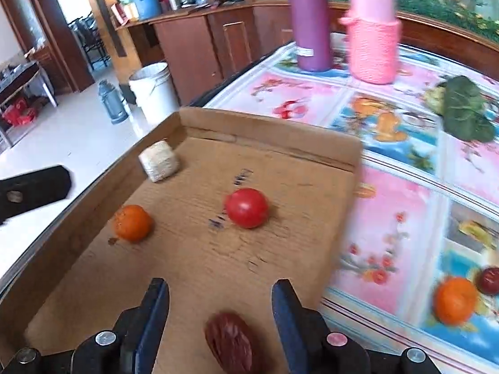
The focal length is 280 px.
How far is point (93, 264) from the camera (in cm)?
22.7
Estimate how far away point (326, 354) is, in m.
0.07
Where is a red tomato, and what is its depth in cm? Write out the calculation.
Location: (246, 205)
Edges: (238, 189), (256, 226)
Size in pixels = sqrt((256 - 238)^2 + (226 - 189)^2) = 41 px
Real size ≈ 3.1 cm
Depth = focal length * real size / size in pixels = 280 * 3.1 / 41 = 21.2 cm
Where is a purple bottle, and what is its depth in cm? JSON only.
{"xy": [311, 16], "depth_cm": 31.7}
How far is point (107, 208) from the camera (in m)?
0.26
